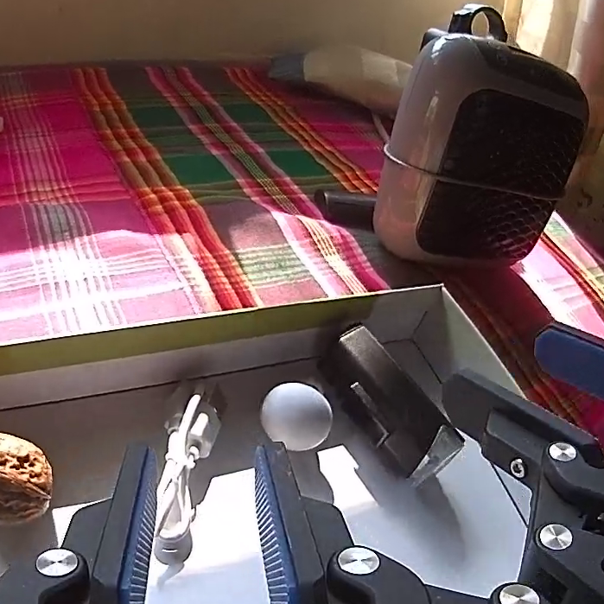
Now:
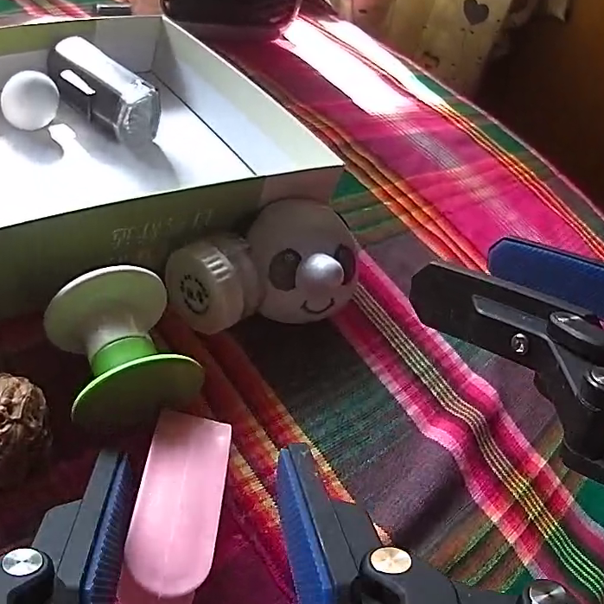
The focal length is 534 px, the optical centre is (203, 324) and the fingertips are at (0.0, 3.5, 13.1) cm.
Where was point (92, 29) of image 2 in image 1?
[370, 308]
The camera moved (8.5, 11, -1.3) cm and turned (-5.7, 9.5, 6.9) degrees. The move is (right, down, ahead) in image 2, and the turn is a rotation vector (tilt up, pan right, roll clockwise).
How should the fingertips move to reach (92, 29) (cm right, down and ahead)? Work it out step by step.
Match in image 1: (370, 308)
Lens distortion: too large to triangulate
Depth by eye ~ 23.1 cm
Right of the camera ~ -5.5 cm
Down from the camera ~ -14.5 cm
From the fingertips = (right, down, depth) - fingertips = (-5.5, -14.5, 23.1) - (0.0, 3.5, 13.1) = (-5.5, -18.0, 10.0) cm
If I closed now, would that point be between the fingertips? no
